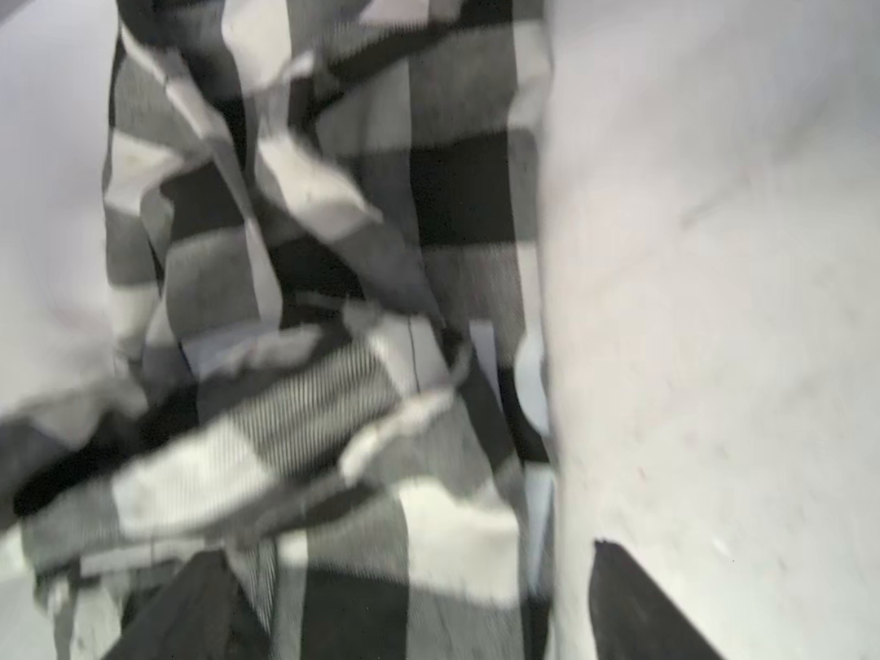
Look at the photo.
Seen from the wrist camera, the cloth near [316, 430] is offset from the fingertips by 2 cm left.
